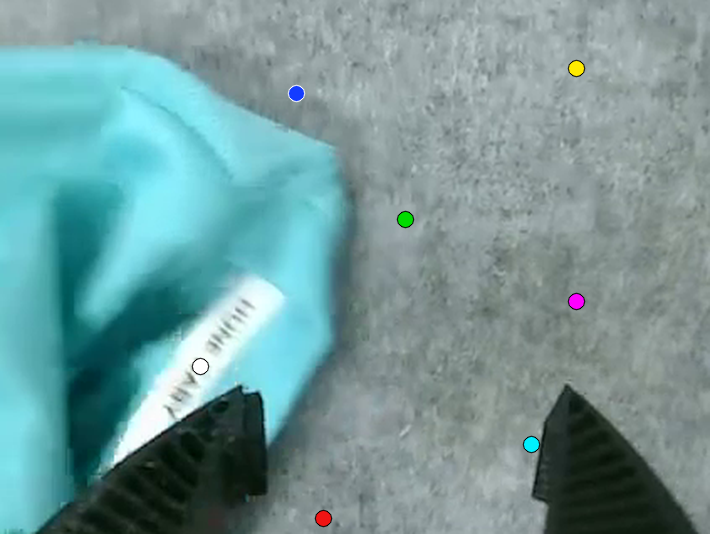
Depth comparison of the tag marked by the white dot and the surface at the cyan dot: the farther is the surface at the cyan dot.
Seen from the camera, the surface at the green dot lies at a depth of 0.166 m.
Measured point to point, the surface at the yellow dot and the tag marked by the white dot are 0.100 m apart.
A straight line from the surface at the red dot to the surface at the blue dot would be 0.093 m long.
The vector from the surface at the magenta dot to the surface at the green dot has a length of 0.041 m.
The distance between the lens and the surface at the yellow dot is 0.167 m.
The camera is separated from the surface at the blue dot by 0.164 m.
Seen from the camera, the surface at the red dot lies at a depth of 0.167 m.
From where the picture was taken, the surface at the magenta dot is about 0.169 m away.
